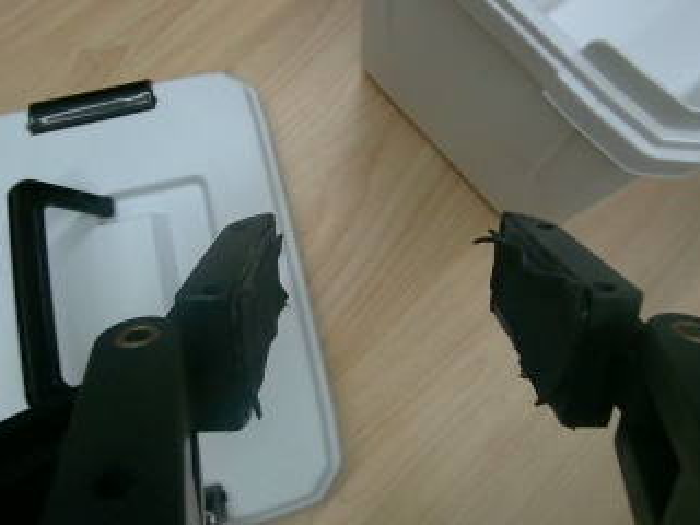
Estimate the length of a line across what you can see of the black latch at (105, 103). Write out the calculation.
Real size ≈ 6.8 cm
Endpoints: (30, 120), (154, 93)
Size in pixels = sqrt((154 - 30)^2 + (120 - 93)^2) = 127 px
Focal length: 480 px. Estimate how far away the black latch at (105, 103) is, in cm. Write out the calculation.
Distance = focal length * real size / size in pixels = 480 * 6.8 / 127 = 25.7 cm
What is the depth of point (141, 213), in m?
0.253
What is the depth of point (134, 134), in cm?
26.0
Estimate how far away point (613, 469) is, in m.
0.247
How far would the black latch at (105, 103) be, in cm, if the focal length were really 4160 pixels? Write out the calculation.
Distance = focal length * real size / size in pixels = 4160 * 6.8 / 127 = 222.7 cm
